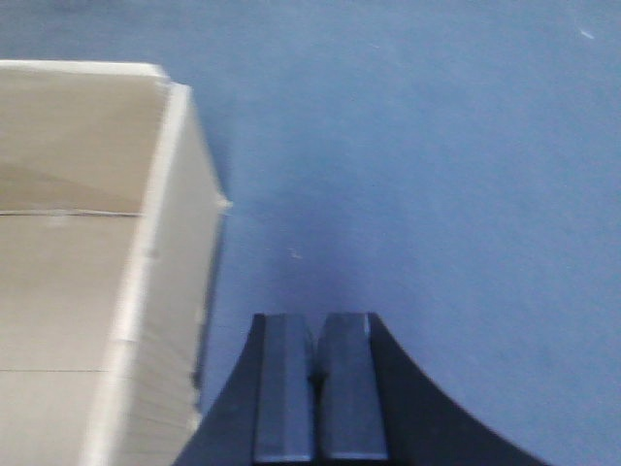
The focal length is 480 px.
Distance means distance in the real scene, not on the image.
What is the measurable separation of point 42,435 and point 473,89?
531mm

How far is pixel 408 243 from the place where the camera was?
454 millimetres

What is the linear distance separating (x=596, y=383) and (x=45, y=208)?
1.626ft

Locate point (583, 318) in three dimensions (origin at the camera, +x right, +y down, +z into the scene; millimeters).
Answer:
(235, 88, 417)

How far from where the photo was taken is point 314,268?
44.0cm

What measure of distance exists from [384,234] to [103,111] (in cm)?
26.3

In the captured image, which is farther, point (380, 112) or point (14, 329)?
point (380, 112)

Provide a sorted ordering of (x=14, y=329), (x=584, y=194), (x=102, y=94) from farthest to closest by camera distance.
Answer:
1. (x=584, y=194)
2. (x=14, y=329)
3. (x=102, y=94)

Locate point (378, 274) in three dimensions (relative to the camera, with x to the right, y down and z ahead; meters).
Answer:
(0.063, 0.052, 0.438)

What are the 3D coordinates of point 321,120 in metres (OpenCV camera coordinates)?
(0.014, -0.107, 0.536)

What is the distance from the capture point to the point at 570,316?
16.45 inches

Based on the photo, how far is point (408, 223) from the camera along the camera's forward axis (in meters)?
0.47

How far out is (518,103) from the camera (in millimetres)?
550

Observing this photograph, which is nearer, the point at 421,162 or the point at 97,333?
the point at 97,333

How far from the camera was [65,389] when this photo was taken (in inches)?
14.53

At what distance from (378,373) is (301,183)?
0.41 m

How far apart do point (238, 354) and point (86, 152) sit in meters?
0.20

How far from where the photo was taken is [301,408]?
0.08 metres

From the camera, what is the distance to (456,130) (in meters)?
0.53

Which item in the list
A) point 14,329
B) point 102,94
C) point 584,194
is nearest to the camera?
point 102,94

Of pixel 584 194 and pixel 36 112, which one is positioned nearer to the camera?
pixel 36 112

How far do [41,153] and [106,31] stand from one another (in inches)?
12.60

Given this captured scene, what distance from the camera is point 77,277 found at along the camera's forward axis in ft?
1.37
